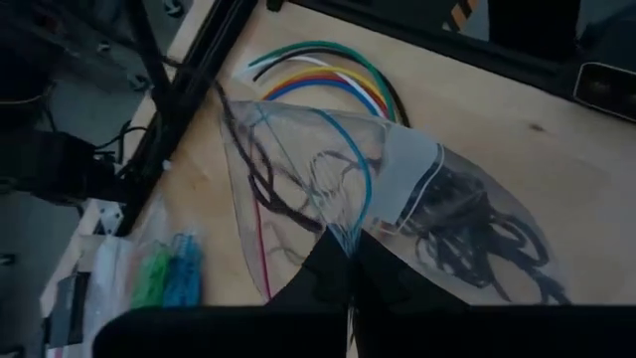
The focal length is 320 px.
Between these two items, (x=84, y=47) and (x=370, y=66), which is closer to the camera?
(x=370, y=66)

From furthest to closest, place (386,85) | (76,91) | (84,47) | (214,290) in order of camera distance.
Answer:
(76,91) → (84,47) → (214,290) → (386,85)

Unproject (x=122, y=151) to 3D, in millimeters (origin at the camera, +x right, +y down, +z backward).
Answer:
(-321, -49, -519)

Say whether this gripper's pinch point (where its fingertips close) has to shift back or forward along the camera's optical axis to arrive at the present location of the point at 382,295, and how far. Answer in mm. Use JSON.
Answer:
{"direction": "back", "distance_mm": 45}

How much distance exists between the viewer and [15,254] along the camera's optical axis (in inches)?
121.50

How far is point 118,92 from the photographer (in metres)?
2.34

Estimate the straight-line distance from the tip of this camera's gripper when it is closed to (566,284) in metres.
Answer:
0.17

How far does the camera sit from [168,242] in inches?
15.81

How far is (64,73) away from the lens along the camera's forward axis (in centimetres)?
321.3

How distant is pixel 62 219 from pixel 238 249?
10.009 ft

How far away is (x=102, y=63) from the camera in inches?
95.48

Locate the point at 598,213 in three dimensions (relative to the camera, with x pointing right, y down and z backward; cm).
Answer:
(16.7, 1.9, -19.1)

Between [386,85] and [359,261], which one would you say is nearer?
[359,261]

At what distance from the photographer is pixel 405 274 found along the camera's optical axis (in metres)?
0.07

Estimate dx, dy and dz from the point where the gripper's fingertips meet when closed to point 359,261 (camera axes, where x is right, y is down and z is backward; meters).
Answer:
(0.000, 0.001, 0.028)

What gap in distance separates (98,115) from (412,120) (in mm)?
2853

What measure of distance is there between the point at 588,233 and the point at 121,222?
21.96 inches

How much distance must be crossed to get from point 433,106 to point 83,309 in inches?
19.31

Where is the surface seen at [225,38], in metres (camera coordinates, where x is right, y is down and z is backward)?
(-0.134, -0.202, -0.451)

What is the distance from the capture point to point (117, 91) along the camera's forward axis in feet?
7.72

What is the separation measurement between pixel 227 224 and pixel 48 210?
3.42 meters

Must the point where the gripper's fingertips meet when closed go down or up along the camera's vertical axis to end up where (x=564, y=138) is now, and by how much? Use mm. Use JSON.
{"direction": "up", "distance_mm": 47}

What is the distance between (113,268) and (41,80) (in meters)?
3.77

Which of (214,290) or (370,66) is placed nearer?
(370,66)

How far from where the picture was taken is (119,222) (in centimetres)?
49.5

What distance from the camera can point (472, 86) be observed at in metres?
0.25

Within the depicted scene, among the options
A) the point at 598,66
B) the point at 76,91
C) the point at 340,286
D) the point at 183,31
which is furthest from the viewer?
the point at 76,91
